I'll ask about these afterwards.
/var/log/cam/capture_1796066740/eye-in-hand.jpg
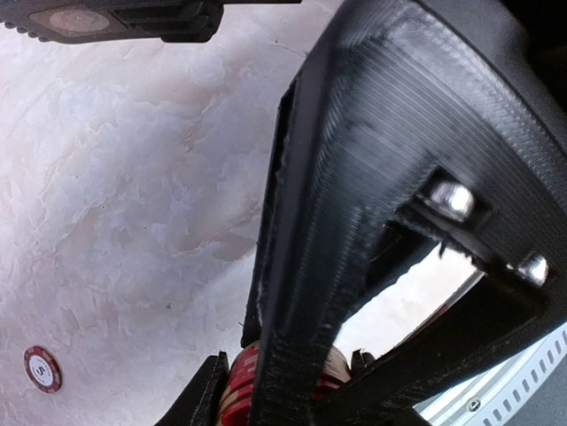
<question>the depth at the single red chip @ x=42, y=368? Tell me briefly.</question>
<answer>Depth: 16.9 cm.</answer>
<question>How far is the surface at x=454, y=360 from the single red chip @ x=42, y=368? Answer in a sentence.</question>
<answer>They're about 26.6 cm apart.</answer>
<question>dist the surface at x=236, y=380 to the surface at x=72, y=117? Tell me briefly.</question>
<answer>Best guess: 20.9 cm.</answer>
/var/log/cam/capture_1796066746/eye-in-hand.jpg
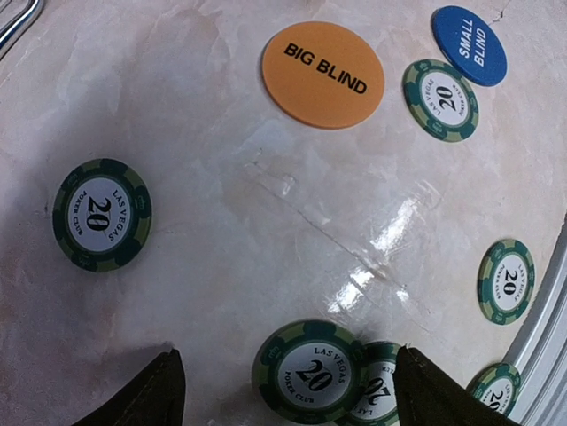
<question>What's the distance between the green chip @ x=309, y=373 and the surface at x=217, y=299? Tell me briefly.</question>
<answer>roughly 4.2 cm</answer>
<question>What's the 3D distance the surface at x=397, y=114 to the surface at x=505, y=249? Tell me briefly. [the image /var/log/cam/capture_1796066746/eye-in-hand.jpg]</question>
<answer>Best guess: 7.9 cm.</answer>
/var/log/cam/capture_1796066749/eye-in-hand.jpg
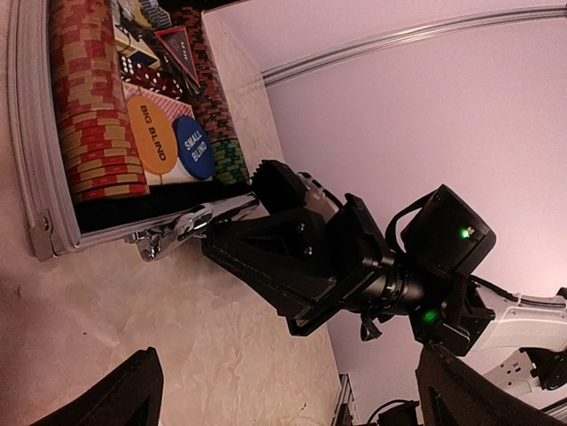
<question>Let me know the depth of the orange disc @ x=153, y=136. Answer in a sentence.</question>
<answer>The orange disc @ x=153, y=136 sits about 16.7 cm away.</answer>
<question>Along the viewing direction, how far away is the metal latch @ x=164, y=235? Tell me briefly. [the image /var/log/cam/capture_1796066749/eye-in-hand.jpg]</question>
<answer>About 15.1 cm from the camera.</answer>
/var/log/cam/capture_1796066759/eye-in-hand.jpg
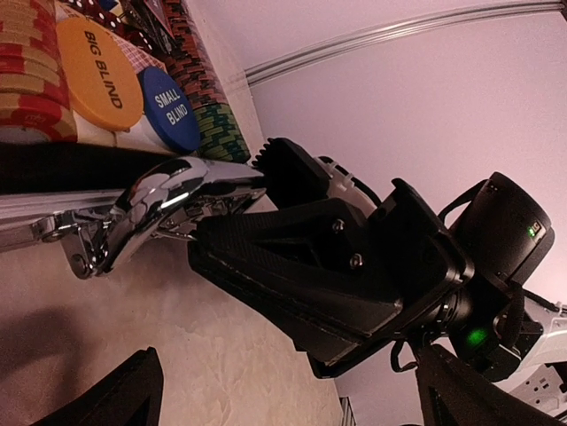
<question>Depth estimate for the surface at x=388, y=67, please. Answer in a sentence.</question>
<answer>It's about 61.6 cm away.</answer>
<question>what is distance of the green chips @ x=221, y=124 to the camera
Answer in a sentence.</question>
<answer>Its depth is about 12.8 cm.</answer>
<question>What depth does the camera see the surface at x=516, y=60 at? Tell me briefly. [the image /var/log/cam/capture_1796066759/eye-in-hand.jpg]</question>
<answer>Roughly 54.4 cm from the viewpoint.</answer>
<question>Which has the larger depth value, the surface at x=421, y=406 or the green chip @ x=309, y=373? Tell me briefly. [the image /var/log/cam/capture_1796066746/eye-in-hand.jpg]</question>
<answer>The green chip @ x=309, y=373, I'd say.</answer>
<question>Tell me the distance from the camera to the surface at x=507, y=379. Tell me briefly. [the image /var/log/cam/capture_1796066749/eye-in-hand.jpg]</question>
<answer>Roughly 31.0 cm from the viewpoint.</answer>
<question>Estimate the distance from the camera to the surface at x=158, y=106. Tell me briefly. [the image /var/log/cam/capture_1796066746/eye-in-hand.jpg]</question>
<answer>10.5 cm from the camera.</answer>
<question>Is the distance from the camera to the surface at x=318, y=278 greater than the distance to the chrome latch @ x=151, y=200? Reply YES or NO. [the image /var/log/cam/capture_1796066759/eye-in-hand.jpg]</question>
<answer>YES</answer>
